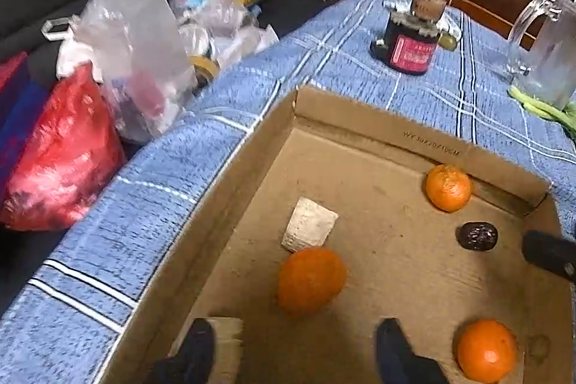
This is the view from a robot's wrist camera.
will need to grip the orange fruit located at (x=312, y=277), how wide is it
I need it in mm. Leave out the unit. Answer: 35
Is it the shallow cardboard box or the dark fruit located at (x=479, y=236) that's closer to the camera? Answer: shallow cardboard box
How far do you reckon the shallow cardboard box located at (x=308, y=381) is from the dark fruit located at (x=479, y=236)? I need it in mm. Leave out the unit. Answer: 139
